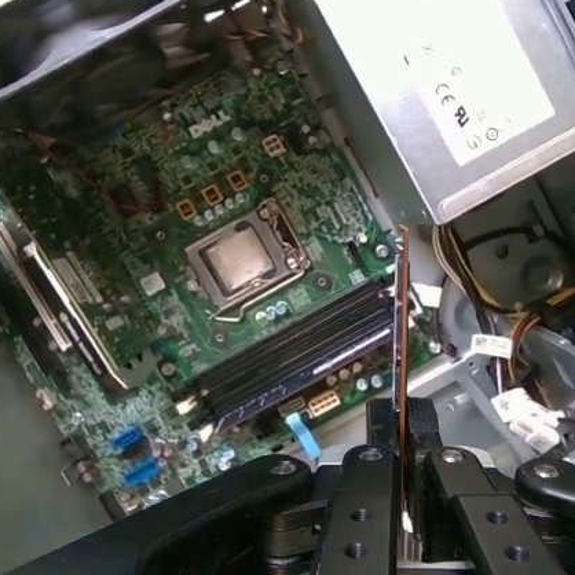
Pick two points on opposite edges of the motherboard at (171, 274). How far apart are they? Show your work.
True size ≈ 24.7 cm
Edge pixels: (15, 357), (355, 177)
Size in pixels = √((355 - 15)² + (357 - 177)²) = 385 px
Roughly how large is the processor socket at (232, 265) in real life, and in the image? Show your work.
True size ≈ 6.7 cm
Edge pixels: (200, 284), (293, 232)
Size in pixels = √((293 - 200)² + (284 - 232)²) = 107 px
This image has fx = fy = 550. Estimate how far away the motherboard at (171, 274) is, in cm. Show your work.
Depth = focal length · true size / size in pixels = 550 · 24.7 / 385 = 35.3 cm
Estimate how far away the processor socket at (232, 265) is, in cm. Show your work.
Depth = focal length · true size / size in pixels = 550 · 6.7 / 107 = 34.4 cm
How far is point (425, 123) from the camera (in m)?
0.21
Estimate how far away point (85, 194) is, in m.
0.34
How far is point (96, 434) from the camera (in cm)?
35.1
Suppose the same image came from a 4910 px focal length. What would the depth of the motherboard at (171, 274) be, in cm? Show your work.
Depth = focal length · true size / size in pixels = 4910 · 24.7 / 385 = 315.0 cm
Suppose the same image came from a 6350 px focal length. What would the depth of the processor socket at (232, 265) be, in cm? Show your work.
Depth = focal length · true size / size in pixels = 6350 · 6.7 / 107 = 397.6 cm
